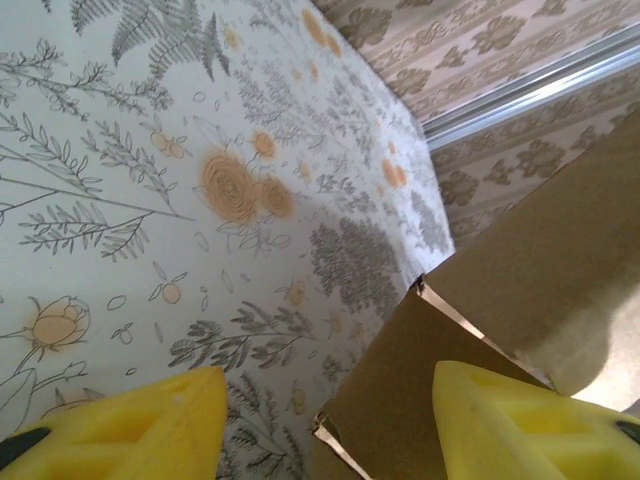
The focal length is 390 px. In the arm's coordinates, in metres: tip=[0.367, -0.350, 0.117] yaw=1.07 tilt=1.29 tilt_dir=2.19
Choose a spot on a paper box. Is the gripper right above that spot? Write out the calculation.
Paper box: at (560, 260)
Spot straight below the gripper: (110, 423)
Error right in the picture ≈ 0.014 m
Error up in the picture ≈ 0.022 m
Picture right, in the arm's axes = (cos(yaw), sin(yaw)) = (cos(1.07), sin(1.07)) = (0.480, 0.877)
Picture up, in the arm's axes = (-sin(yaw), cos(yaw)) = (-0.877, 0.480)
Move = error right · picture right + error up · picture up = 0.014 · (0.480, 0.877) + 0.022 · (-0.877, 0.480) = (-0.013, 0.023) m
Target = tip + move = (0.367, -0.350) + (-0.013, 0.023) = (0.354, -0.327) m
Distance to move = √((-0.013)² + 0.023²) = 0.026 m
Lined up (within 0.02 m)? 0.026 ≥ 0.02, so no
